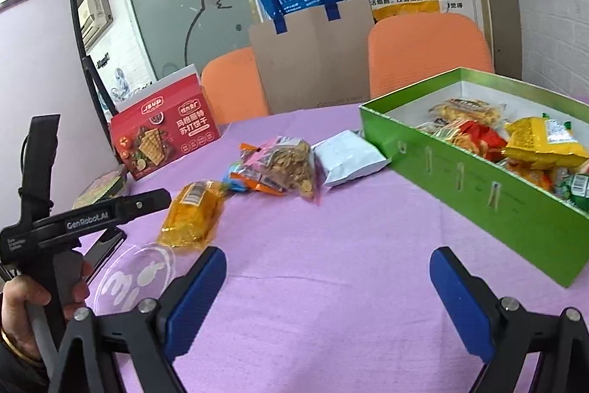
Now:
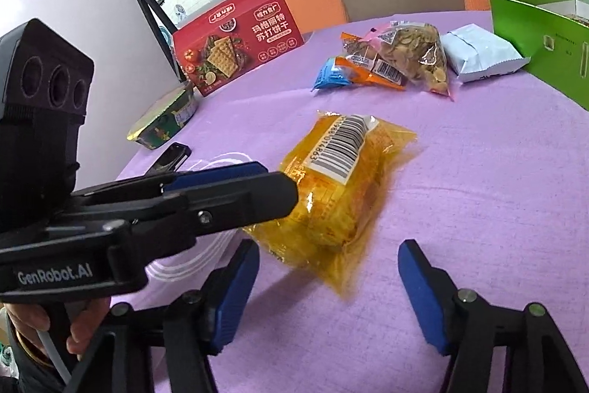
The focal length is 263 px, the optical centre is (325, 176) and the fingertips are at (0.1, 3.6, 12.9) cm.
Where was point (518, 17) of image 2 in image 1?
[380, 125]
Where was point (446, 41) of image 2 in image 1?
[320, 151]
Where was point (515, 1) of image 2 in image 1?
[377, 113]
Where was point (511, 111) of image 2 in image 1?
[363, 211]
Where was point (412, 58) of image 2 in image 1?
[285, 174]
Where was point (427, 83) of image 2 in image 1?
[299, 191]
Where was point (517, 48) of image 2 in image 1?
[380, 151]
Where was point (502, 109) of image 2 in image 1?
[356, 210]
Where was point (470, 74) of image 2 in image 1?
[334, 182]
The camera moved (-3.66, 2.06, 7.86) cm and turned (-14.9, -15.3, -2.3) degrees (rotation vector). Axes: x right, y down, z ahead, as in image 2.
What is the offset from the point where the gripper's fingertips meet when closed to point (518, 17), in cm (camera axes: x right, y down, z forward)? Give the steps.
Match in image 1: (380, 125)
Lens distortion: too large to triangulate
Depth ≈ 14.8 cm
Right of the camera ≈ 16.6 cm
Down from the camera ≈ -13.7 cm
Offset = (right, down, depth) - fingertips = (16.6, -13.7, 14.8) - (0.1, 3.6, 12.9) = (16.5, -17.3, 1.9) cm
Between the fingers? no
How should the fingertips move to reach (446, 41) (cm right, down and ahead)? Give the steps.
Match in image 1: (320, 151)
Lens distortion: too large to triangulate
Depth ≈ 21.0 cm
Right of the camera ≈ 11.6 cm
Down from the camera ≈ -13.0 cm
Offset = (right, down, depth) - fingertips = (11.6, -13.0, 21.0) - (0.1, 3.6, 12.9) = (11.5, -16.6, 8.1) cm
Between the fingers? no
